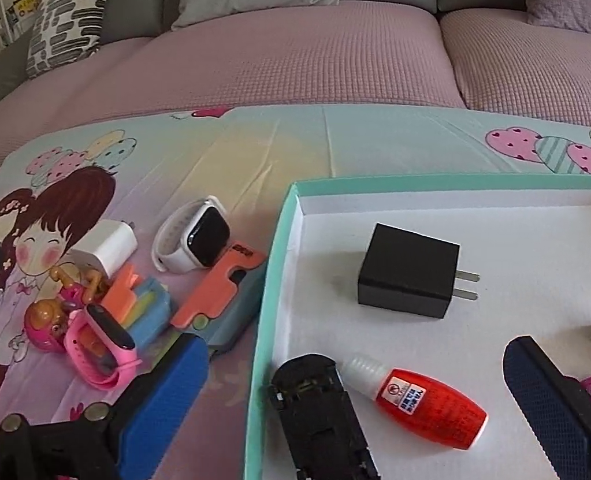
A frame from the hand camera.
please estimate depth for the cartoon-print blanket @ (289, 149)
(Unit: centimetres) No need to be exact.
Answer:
The camera is 31 cm from the cartoon-print blanket @ (289, 149).
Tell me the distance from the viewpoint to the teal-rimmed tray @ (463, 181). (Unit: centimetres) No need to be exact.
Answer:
It's roughly 22 cm from the lens.
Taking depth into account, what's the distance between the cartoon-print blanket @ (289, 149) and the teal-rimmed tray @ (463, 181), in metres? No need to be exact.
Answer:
The distance is about 0.16 m.
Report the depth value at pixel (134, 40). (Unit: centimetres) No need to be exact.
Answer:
Close to 91 cm.
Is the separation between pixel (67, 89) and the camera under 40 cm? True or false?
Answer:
false
